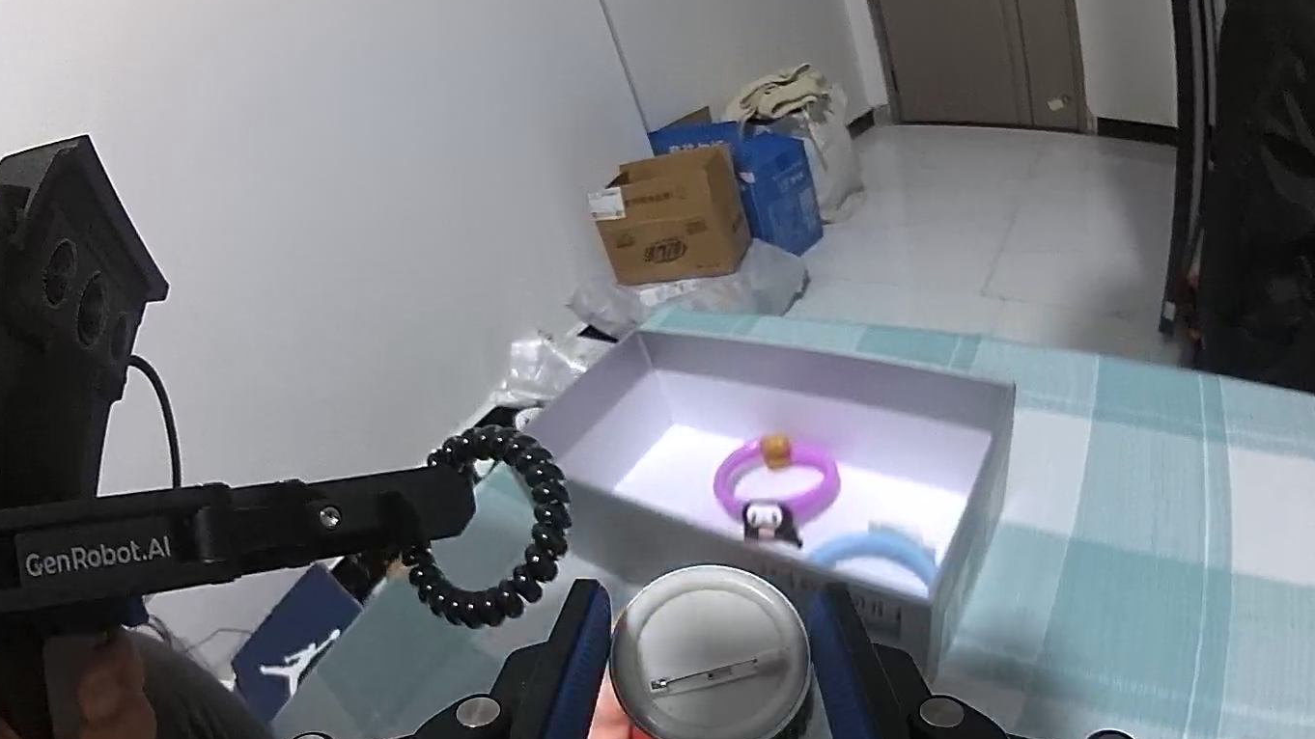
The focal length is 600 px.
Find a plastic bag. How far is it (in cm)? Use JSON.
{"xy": [769, 279], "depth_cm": 116.2}
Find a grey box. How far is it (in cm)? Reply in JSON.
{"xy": [640, 436], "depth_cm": 30.6}
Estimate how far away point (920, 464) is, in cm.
23.7
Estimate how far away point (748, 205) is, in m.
1.23
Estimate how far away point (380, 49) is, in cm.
72.2
